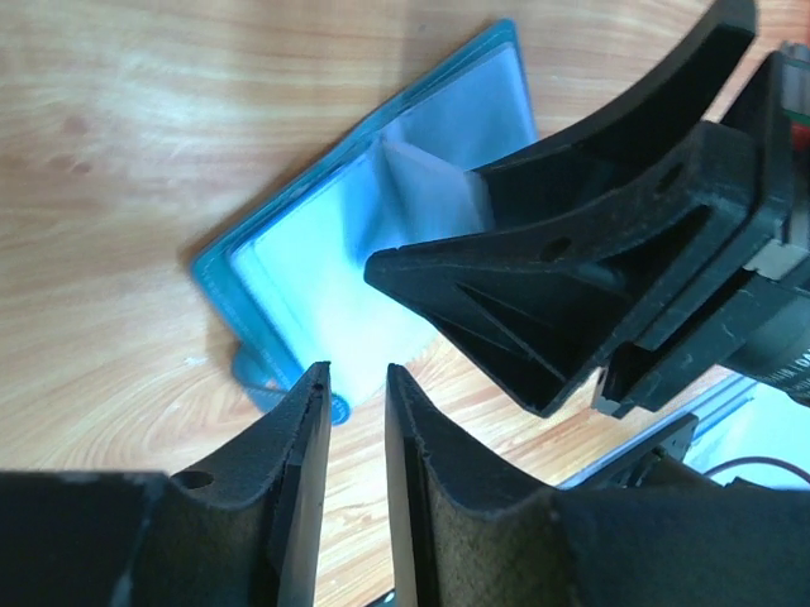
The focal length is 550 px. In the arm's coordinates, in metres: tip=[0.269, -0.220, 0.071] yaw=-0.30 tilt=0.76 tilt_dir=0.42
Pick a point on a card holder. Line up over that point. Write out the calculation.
Card holder: pixel (386, 195)
Where the gripper would land: (258, 301)
Offset right in the image ≈ 0.056 m
Offset up in the image ≈ 0.031 m
Image right, in the arm's axes = (cos(yaw), sin(yaw)) = (cos(-0.30), sin(-0.30)) = (0.955, -0.296)
Image up, in the arm's axes = (-sin(yaw), cos(yaw)) = (0.296, 0.955)
Move = offset right · image right + offset up · image up = 0.056 · (0.955, -0.296) + 0.031 · (0.296, 0.955) = (0.063, 0.013) m
Target = tip + move = (0.269, -0.220) + (0.063, 0.013) = (0.332, -0.207) m
Distance to move = √(0.063² + 0.013²) = 0.064 m
Lined up to begin with (within 0.02 m)? 0.064 ≥ 0.02, so no
